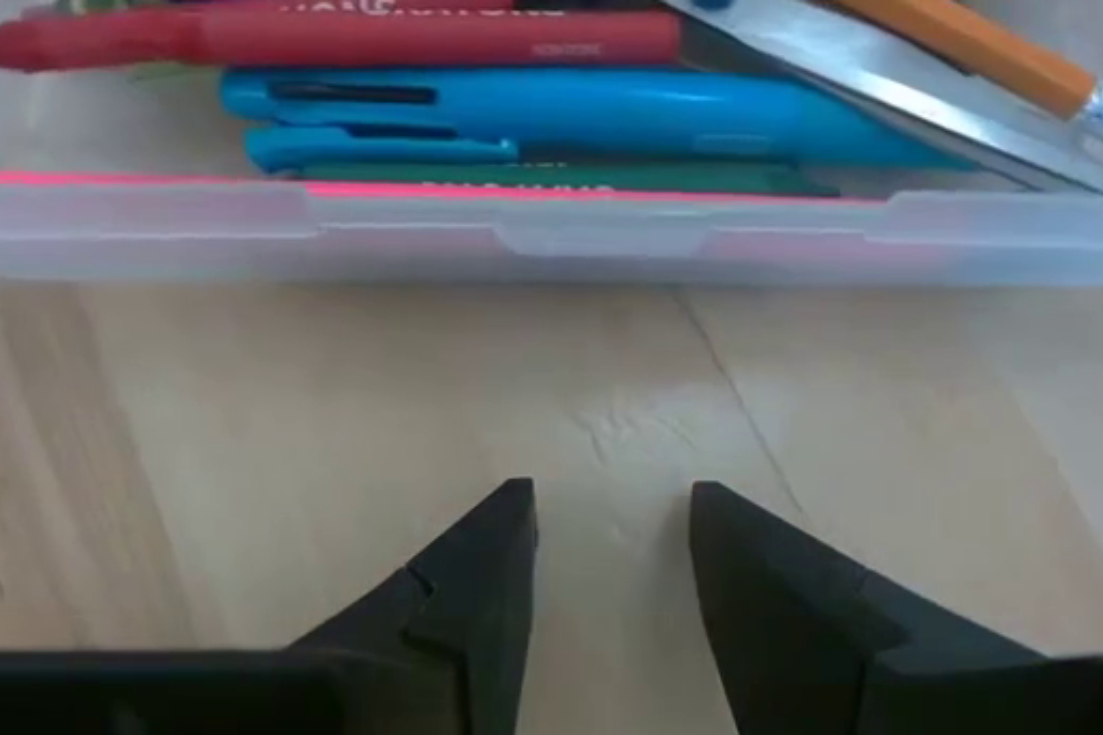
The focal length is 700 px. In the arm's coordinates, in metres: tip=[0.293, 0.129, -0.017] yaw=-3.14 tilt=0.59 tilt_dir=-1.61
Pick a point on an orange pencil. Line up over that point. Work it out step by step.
Orange pencil: pixel (1031, 71)
Going straight down, the gripper lands at: (611, 509)
Offset right in the picture ≈ 0.060 m
Offset up in the picture ≈ 0.063 m
Picture right, in the arm's axes = (cos(yaw), sin(yaw)) = (cos(-3.14), sin(-3.14)) = (-1.000, -0.002)
Picture up, in the arm's axes = (-sin(yaw), cos(yaw)) = (0.002, -1.000)
Move = offset right * picture right + offset up * picture up = 0.060 * (-1.000, -0.002) + 0.063 * (0.002, -1.000) = (-0.060, -0.063) m
Target = tip + move = (0.293, 0.129) + (-0.060, -0.063) = (0.233, 0.066) m
Length of the move = sqrt((-0.060)^2 + (-0.063)^2) = 0.087 m
Lined up to begin with (within 0.02 m)? 0.087 >= 0.02, so no
